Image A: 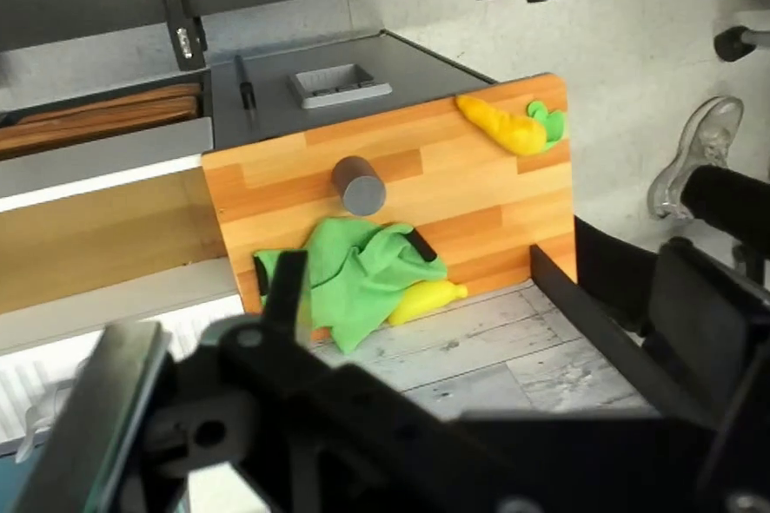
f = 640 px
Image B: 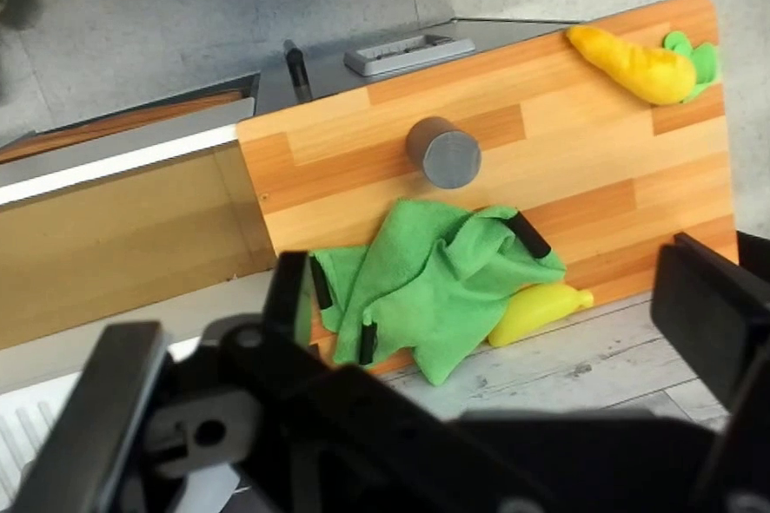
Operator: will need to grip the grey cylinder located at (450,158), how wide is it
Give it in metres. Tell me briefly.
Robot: Just about 0.043 m.
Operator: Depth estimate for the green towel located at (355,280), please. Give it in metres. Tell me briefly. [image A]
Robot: It's roughly 0.687 m from the lens.
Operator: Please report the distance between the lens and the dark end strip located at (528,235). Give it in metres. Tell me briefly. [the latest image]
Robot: Around 0.514 m.
